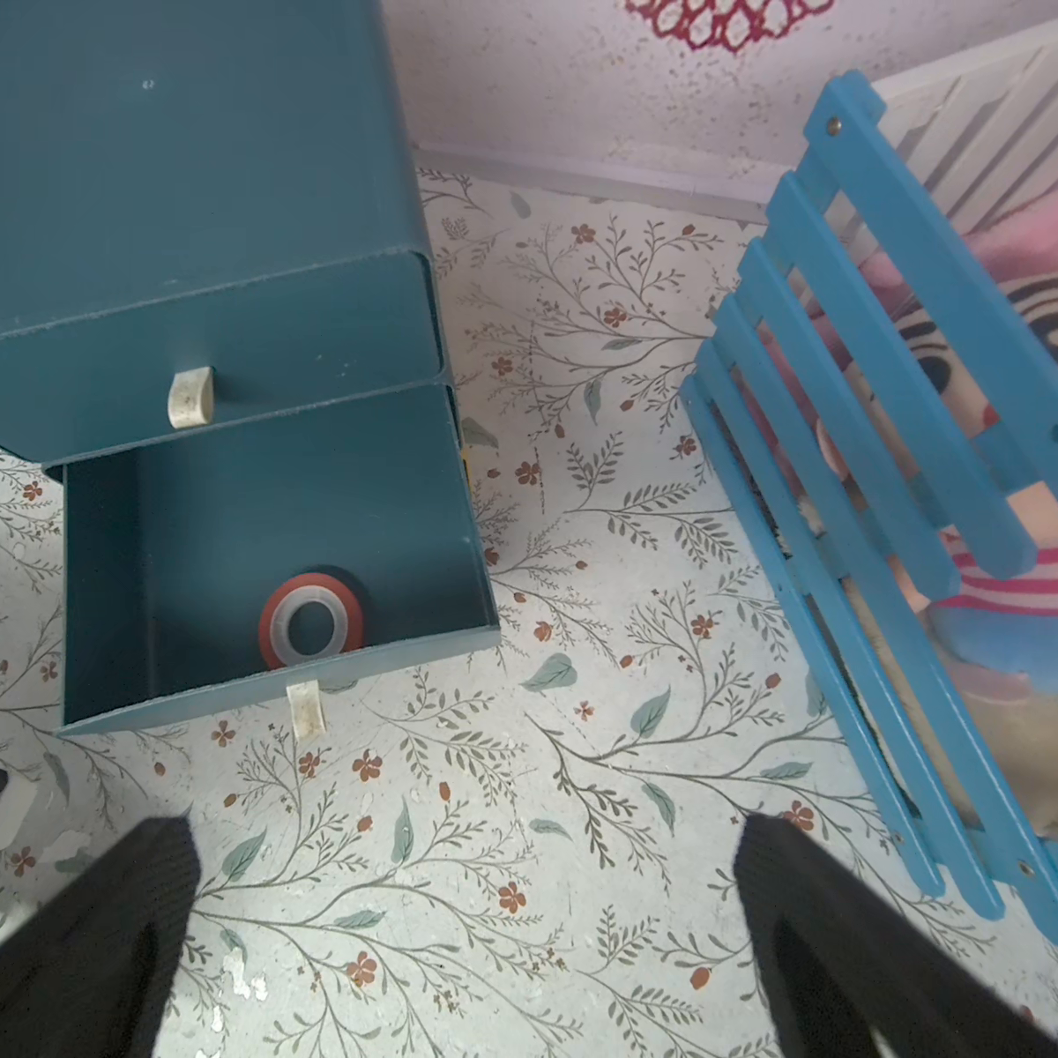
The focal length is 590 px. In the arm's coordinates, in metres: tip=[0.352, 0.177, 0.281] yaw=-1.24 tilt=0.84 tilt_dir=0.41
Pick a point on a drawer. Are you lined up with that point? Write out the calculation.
Drawer: pixel (186, 548)
Going straight down, the gripper lands at: (507, 793)
Offset right in the picture ~ -0.183 m
Offset up in the picture ~ 0.121 m
Picture right, in the arm's axes = (cos(yaw), sin(yaw)) = (cos(-1.24), sin(-1.24)) = (0.325, -0.946)
Picture up, in the arm's axes = (-sin(yaw), cos(yaw)) = (0.946, 0.325)
Move = offset right * picture right + offset up * picture up = -0.183 * (0.325, -0.946) + 0.121 * (0.946, 0.325) = (0.055, 0.212) m
New position = tip + move = (0.352, 0.177) + (0.055, 0.212) = (0.407, 0.389) m
Distance to move = sqrt(0.055**2 + 0.212**2) = 0.219 m
Lined up (within 0.02 m)? 0.219 >= 0.02, so no
